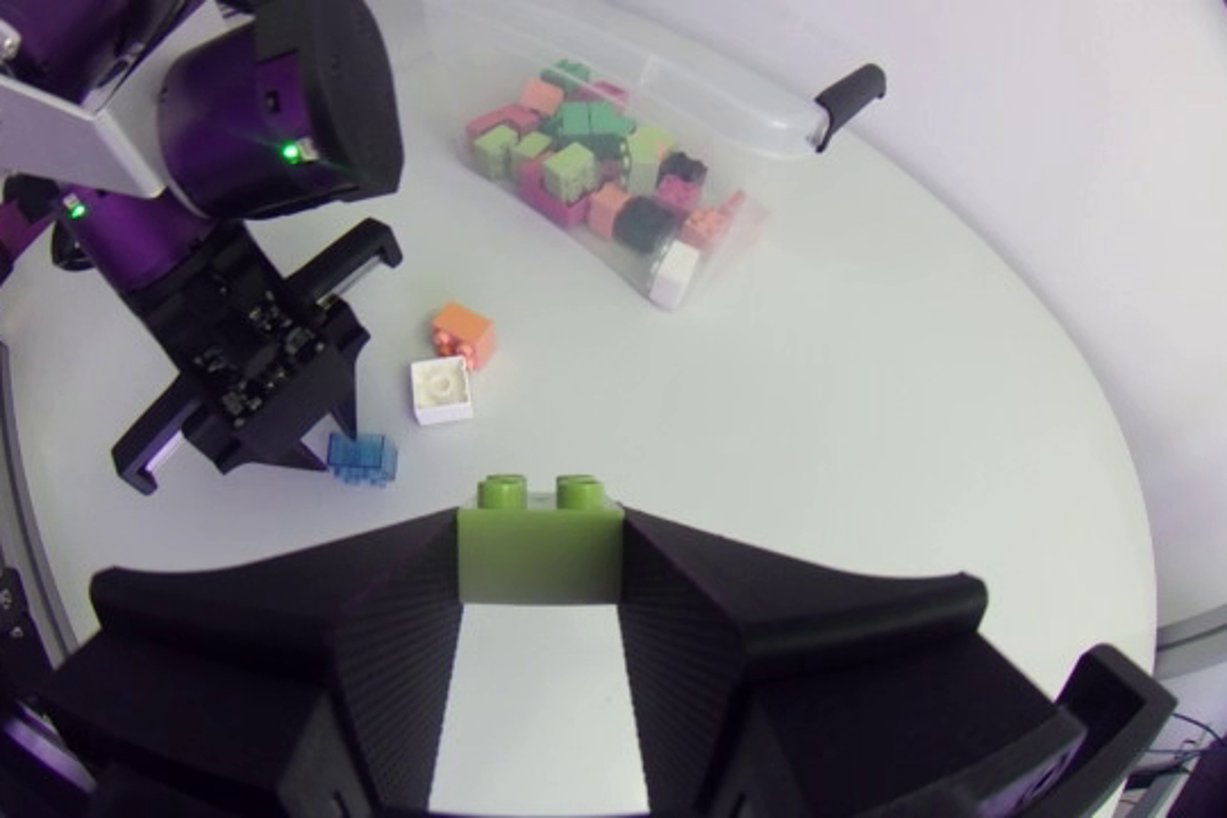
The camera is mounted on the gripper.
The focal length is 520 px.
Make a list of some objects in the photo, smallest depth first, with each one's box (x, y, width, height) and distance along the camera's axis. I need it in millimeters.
pink toy brick: [568, 80, 61, 34], 227 mm
clear plastic container: [425, 0, 409, 309], 241 mm
pink toy brick: [654, 175, 48, 41], 253 mm
pink toy brick: [518, 77, 46, 39], 270 mm
orange toy brick: [432, 302, 63, 68], 292 mm
white toy brick: [411, 357, 62, 68], 293 mm
white toy brick: [648, 239, 52, 72], 301 mm
pink toy brick: [466, 105, 75, 36], 301 mm
pink toy brick: [586, 184, 43, 57], 309 mm
pink toy brick: [518, 152, 71, 77], 347 mm

